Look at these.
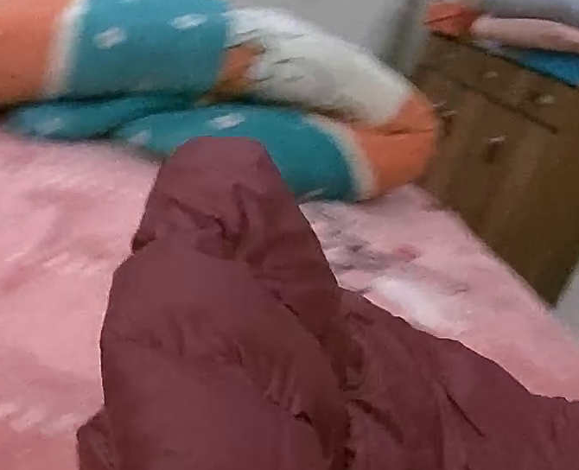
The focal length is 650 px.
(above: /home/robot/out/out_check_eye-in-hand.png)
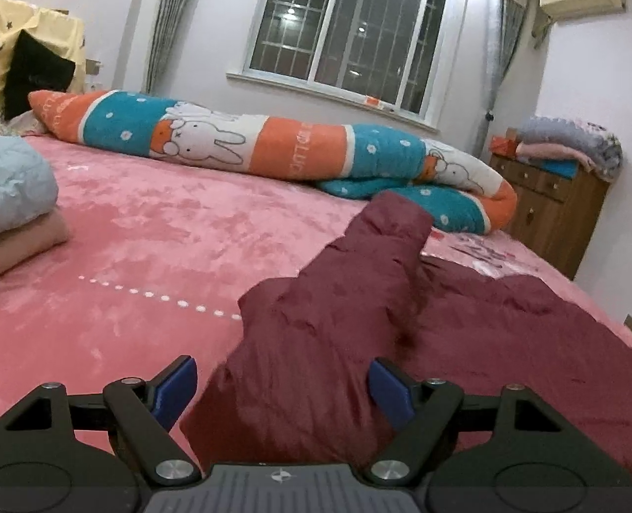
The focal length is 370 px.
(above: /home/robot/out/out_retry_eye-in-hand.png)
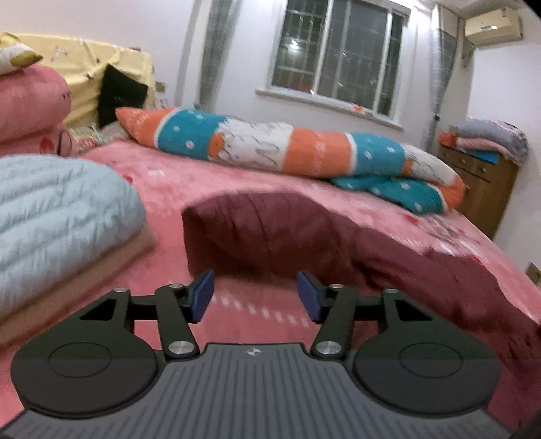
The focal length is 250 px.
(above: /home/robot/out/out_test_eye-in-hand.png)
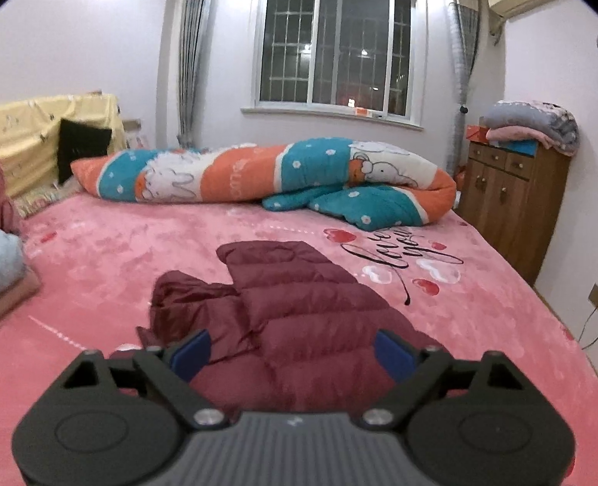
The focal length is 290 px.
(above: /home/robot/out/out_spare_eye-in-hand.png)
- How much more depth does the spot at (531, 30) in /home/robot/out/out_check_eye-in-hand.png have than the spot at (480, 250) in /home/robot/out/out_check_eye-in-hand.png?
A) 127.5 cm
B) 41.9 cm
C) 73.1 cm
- C
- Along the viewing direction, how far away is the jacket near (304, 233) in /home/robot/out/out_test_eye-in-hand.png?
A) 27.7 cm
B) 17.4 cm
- A
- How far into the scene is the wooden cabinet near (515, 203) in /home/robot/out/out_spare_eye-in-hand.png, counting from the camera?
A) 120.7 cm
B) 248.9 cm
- A
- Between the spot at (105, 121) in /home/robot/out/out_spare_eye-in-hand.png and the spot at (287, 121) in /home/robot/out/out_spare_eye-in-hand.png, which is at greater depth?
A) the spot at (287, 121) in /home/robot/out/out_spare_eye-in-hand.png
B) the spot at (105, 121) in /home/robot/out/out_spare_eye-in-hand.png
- A
